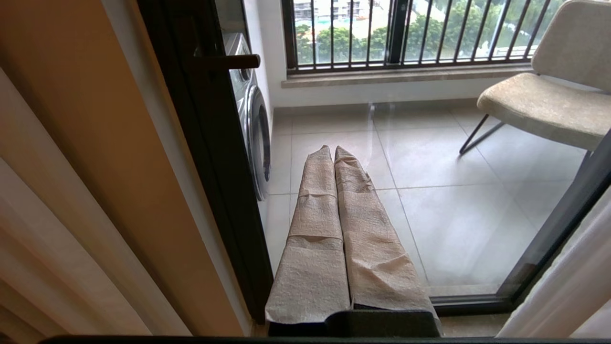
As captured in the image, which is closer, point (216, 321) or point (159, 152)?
point (159, 152)

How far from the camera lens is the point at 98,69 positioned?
406mm

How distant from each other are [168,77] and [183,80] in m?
0.022

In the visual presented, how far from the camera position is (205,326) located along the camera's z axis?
819 mm

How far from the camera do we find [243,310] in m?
0.888

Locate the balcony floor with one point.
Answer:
[429, 166]

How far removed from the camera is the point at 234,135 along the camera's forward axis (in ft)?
1.921

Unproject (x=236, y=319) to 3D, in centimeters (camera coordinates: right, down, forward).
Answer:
(-18.4, 37.1, 82.0)

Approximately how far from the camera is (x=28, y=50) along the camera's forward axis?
1.275 feet

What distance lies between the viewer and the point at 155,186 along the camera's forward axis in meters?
0.526

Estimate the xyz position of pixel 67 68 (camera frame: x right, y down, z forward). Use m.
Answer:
(-0.313, -0.145, 0.403)

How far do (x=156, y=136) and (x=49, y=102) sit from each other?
5.63 inches

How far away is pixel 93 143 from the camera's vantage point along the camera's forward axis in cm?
46.9

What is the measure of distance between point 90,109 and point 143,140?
0.258 ft

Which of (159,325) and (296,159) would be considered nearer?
(159,325)

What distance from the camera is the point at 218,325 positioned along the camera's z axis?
2.712 ft

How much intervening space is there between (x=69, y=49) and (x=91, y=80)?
41 mm

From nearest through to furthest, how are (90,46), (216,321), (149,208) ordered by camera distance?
(90,46) → (149,208) → (216,321)
